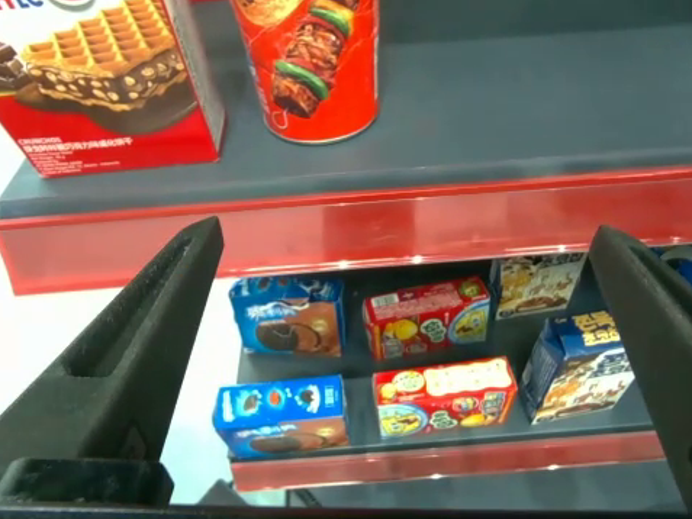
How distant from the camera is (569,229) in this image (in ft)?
0.80

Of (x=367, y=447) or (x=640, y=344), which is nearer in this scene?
(x=640, y=344)

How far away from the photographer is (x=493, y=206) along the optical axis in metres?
0.24

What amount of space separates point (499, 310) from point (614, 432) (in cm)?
20.3

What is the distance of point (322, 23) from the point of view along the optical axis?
0.22 m

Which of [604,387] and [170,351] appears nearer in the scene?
[170,351]

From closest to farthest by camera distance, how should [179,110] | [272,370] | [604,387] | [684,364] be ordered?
[684,364]
[179,110]
[604,387]
[272,370]

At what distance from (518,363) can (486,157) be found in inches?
18.16

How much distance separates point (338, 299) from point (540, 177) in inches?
15.20

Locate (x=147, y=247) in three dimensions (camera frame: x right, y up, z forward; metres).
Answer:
(-0.102, 0.006, 0.250)

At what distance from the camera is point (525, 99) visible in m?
0.28

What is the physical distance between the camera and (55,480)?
6.3 centimetres

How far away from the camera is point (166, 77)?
0.732ft

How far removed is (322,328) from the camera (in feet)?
2.03

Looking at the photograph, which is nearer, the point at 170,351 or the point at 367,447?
the point at 170,351

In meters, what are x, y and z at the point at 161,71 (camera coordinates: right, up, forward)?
(-0.084, 0.086, 0.221)

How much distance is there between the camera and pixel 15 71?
0.22m

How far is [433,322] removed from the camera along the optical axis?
1.985 feet

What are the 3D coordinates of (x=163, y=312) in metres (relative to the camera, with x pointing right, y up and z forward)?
(-0.035, -0.010, 0.093)

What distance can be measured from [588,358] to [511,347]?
0.19 m

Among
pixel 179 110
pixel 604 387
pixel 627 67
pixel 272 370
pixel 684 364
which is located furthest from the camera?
pixel 272 370

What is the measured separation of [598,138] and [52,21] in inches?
10.26

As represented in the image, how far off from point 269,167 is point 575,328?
1.196 feet
